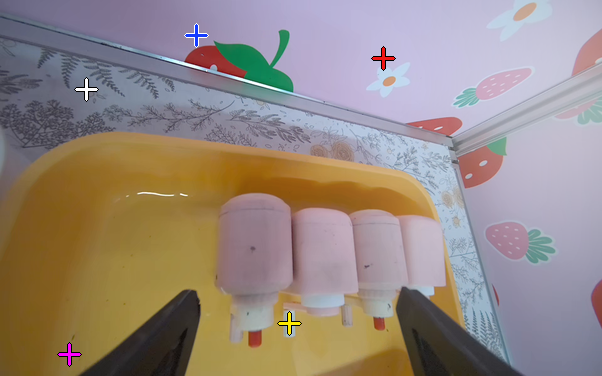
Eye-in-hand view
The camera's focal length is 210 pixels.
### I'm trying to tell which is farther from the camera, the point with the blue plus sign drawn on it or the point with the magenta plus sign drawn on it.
the point with the blue plus sign drawn on it

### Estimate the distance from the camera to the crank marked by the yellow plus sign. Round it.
20 centimeters

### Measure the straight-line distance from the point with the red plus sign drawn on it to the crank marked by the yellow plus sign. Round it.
32 centimeters

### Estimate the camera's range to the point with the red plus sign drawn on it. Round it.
29 centimeters

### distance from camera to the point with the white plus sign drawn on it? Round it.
21 centimeters

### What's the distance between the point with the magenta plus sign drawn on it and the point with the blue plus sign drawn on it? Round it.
30 centimeters

